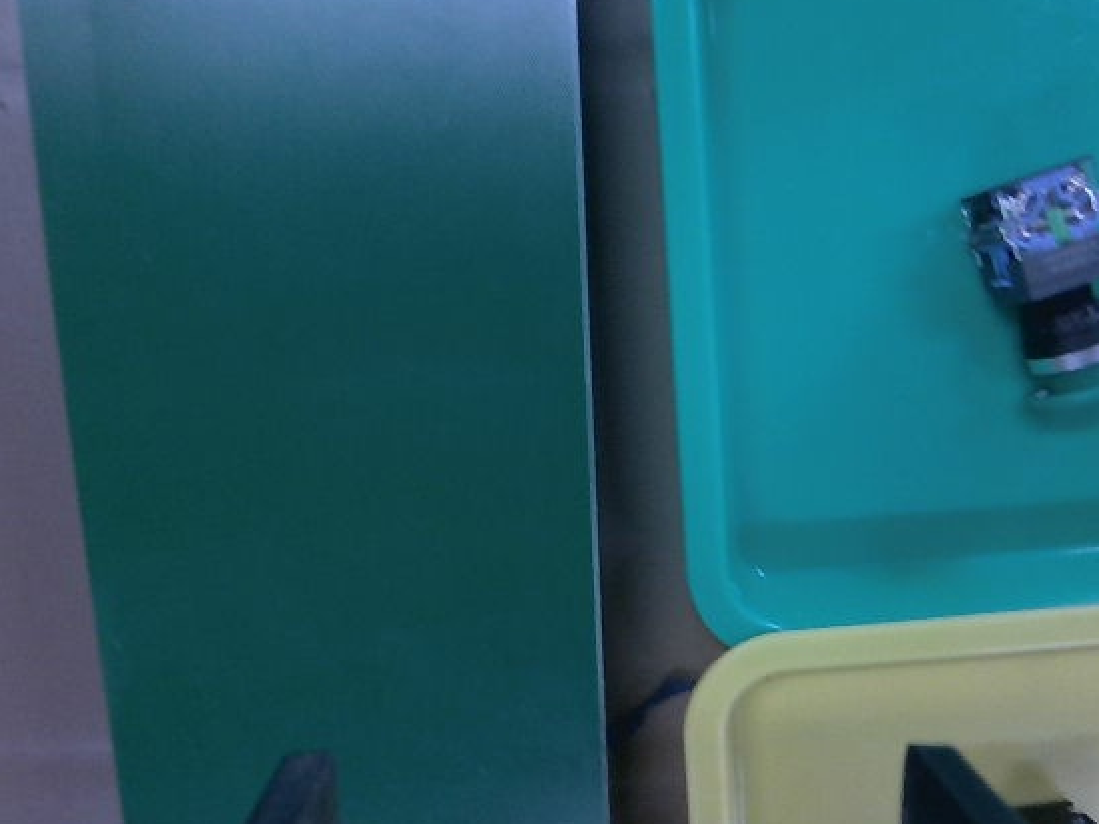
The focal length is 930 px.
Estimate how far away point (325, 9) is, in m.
0.245
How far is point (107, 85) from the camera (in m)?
0.247
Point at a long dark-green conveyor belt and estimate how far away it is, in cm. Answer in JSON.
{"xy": [311, 155], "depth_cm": 25.2}
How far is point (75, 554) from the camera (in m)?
0.340
